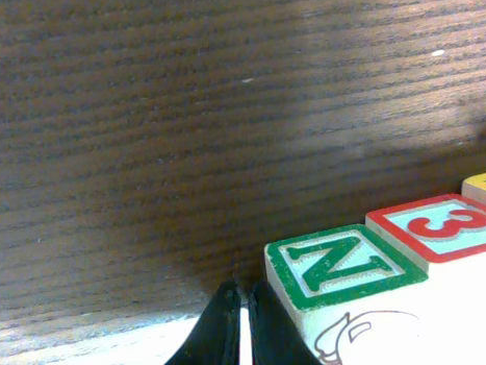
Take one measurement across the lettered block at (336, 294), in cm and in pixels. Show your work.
Actual size ~ 3.1 cm
Edges: (278, 294), (423, 294)
Apparent size = 423 - 278 = 145 px
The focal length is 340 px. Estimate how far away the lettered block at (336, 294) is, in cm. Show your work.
Distance from the camera = focal length * actual size / apparent size = 340 * 3.1 / 145 = 7.3 cm
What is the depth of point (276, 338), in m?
0.062
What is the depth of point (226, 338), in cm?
6.7
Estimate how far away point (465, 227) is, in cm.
8.3
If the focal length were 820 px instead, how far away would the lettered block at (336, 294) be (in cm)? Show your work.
Distance from the camera = focal length * actual size / apparent size = 820 * 3.1 / 145 = 17.5 cm
